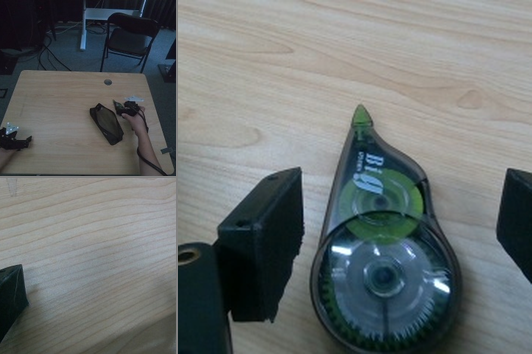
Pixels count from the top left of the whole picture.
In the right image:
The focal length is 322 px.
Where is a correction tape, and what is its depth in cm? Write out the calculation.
Position in the image: (382, 250)
Edge pixels: (324, 220), (455, 253)
Size in the image = sqrt((455 - 324)**2 + (253 - 220)**2) = 135 px
Real size ~ 4.7 cm
Distance = focal length * real size / size in the image = 322 * 4.7 / 135 = 11.2 cm
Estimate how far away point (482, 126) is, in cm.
15.5
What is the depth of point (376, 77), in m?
0.175
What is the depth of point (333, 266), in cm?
10.8
